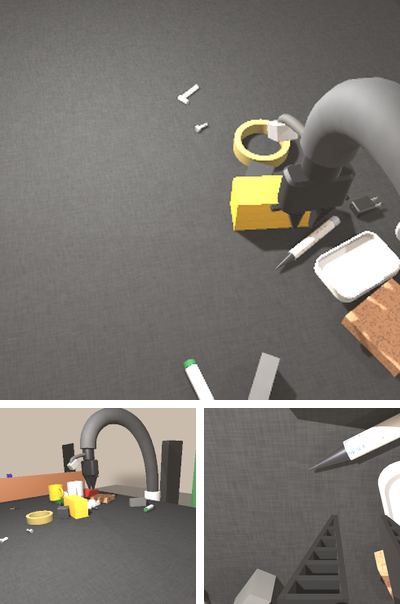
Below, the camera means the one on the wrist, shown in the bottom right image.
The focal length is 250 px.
Question: Are the camera and the marker at (395,427) separated by more than 10cm? Write 1 for yes and 0 for no.
Answer: 1

Question: Is the spot at pixel (289,440) nearer to the camera than the block at (254,595), or the other way round?
Answer: The spot at pixel (289,440).

Question: The marker at (395,427) and the block at (254,595): distance?
Answer: Roughly 21.2cm.

Question: Which is nearer to us in this shot, the spot at pixel (282,454) or the spot at pixel (257,517)?
Answer: The spot at pixel (282,454).

Question: Would you say the spot at pixel (241,598) or the spot at pixel (261,474) is farther from the camera?
Answer: The spot at pixel (241,598).

